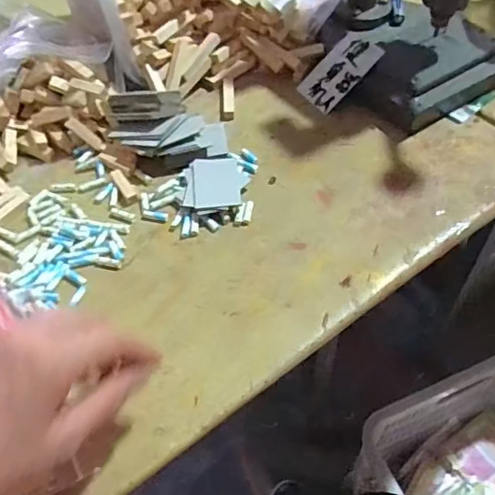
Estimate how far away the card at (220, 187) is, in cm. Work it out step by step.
Endpoints: (215, 159), (215, 209)
True size ≈ 4.6 cm
Apparent size = 209 − 159 = 50 px
Focal length ≈ 520 px
Distance = focal length × true size / apparent size = 520 × 4.6 / 50 = 47.8 cm
